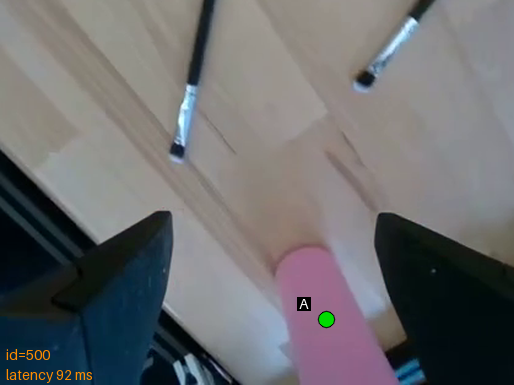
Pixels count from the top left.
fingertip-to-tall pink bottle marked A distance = 14.8 cm
